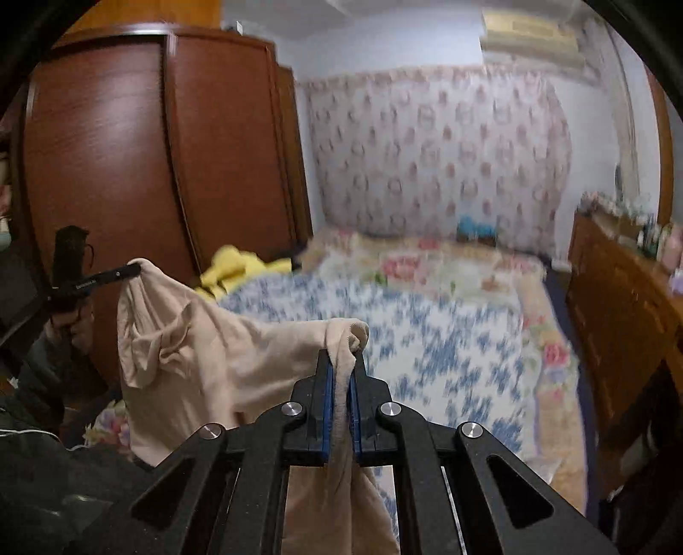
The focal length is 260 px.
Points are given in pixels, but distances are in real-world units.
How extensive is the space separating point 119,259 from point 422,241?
1.533m

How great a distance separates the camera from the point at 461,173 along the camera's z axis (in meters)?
1.728

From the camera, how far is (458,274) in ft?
3.644

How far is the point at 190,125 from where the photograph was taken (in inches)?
33.87

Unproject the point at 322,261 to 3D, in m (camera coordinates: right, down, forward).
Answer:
(-0.098, -0.155, 1.371)

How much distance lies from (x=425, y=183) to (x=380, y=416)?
6.985 feet

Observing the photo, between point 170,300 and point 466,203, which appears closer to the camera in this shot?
point 170,300

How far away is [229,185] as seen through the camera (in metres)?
1.163

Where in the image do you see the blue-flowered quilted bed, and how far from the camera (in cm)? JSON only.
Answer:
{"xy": [448, 333], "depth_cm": 36.5}

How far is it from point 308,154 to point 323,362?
2486 mm

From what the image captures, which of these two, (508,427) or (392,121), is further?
(392,121)

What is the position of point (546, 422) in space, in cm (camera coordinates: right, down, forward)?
(46.5, 29.7, 41.2)

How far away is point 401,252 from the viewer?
138.3 cm

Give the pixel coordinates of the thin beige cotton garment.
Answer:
(192, 350)

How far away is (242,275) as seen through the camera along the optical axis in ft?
3.066

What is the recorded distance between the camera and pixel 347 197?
225.7 centimetres

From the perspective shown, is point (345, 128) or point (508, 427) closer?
point (508, 427)

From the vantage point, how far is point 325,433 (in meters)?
0.073

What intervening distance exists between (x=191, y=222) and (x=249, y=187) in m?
0.415
